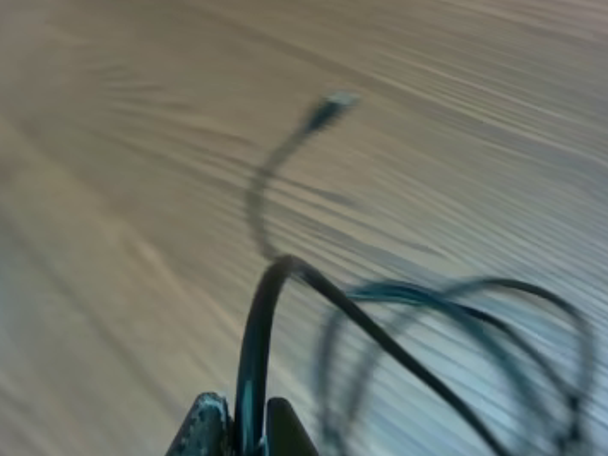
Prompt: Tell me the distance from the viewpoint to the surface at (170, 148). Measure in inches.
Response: 19.1 inches

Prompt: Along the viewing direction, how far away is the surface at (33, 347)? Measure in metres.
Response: 0.456 metres

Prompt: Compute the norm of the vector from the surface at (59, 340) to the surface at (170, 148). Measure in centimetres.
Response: 18.9 centimetres

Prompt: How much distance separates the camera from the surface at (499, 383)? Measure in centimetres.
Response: 33.5 centimetres

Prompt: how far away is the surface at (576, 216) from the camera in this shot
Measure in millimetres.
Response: 356 millimetres

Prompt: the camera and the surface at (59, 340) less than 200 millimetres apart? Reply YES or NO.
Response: NO

